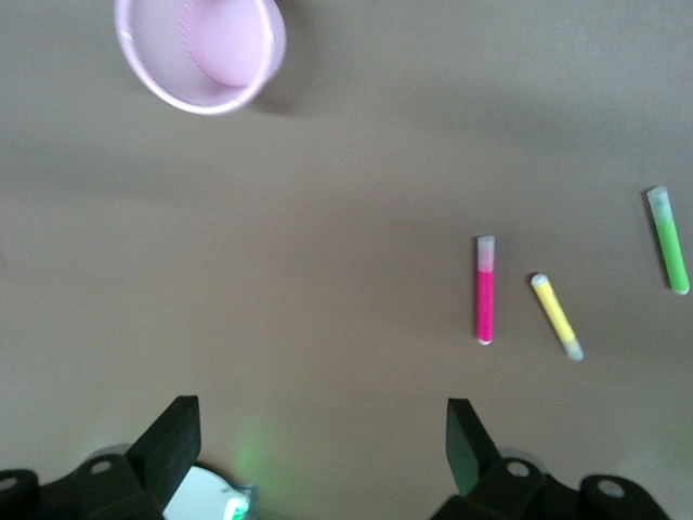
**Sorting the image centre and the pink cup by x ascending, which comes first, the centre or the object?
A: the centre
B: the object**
B: the object

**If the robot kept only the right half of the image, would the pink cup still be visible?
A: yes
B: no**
B: no

